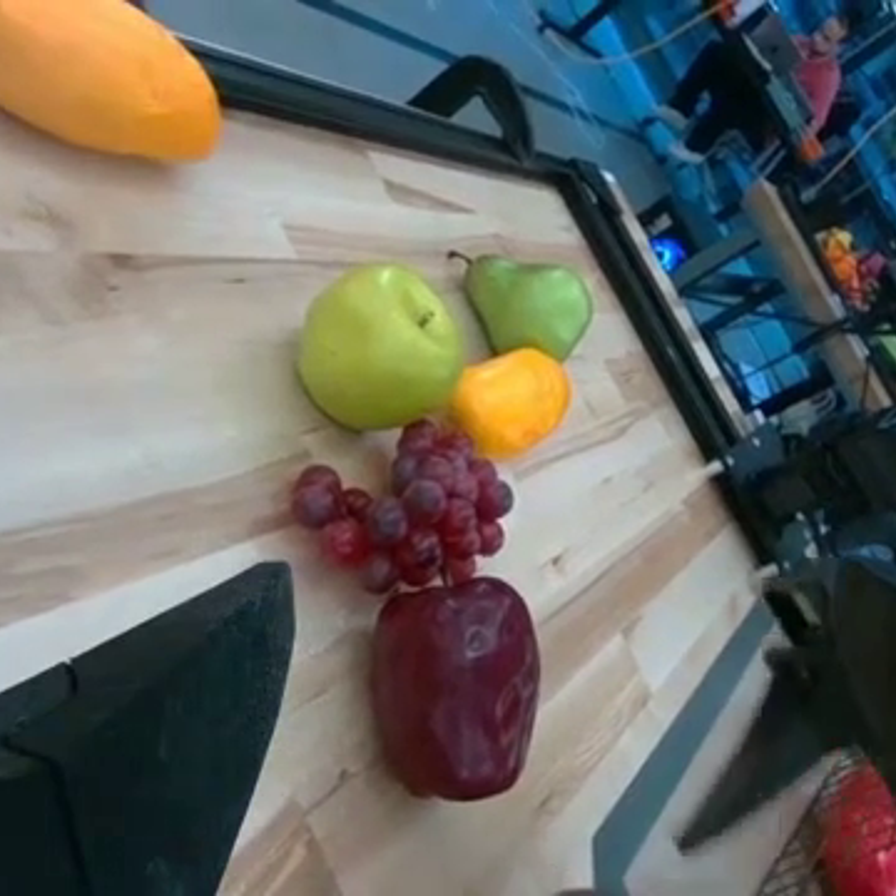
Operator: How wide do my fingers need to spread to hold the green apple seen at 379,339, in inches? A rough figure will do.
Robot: Edge to edge, the green apple seen at 379,339 spans 3 in.
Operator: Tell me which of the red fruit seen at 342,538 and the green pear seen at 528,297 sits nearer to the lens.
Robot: Measured from the camera, the closer of the red fruit seen at 342,538 and the green pear seen at 528,297 is the red fruit.
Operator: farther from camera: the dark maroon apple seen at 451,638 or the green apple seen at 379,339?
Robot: Comparing the green apple seen at 379,339 and the dark maroon apple seen at 451,638, the more distant object is the green apple.
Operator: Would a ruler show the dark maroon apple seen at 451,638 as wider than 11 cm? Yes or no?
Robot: no
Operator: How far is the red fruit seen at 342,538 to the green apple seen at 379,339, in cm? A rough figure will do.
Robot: distance from the red fruit seen at 342,538 to the green apple seen at 379,339 is roughly 9 cm
